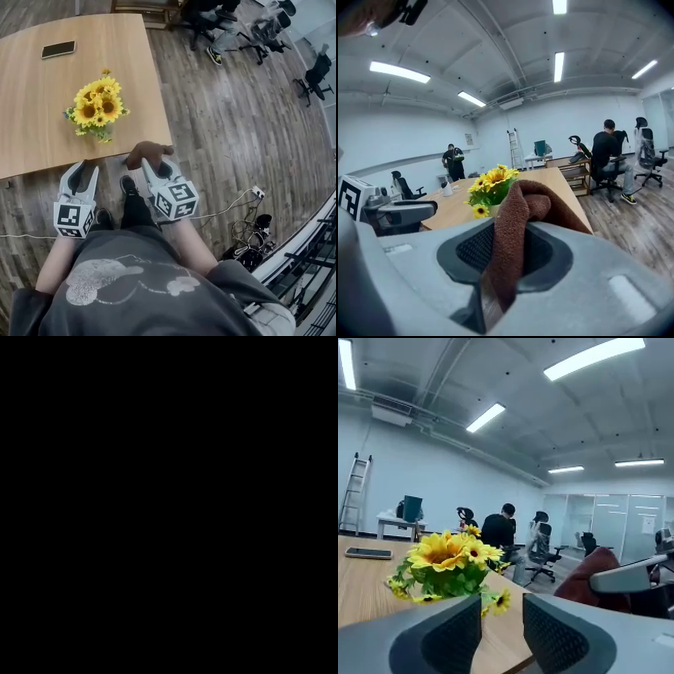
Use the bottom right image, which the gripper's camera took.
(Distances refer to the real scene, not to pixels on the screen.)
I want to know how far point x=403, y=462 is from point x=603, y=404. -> around 4.96 metres
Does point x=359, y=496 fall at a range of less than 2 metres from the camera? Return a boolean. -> false
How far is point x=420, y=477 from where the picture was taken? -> around 3.79 metres
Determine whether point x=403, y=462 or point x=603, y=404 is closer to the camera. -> point x=603, y=404
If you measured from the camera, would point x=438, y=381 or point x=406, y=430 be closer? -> point x=438, y=381
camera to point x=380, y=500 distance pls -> around 3.15 metres
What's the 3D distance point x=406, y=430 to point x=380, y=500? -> around 1.94 metres
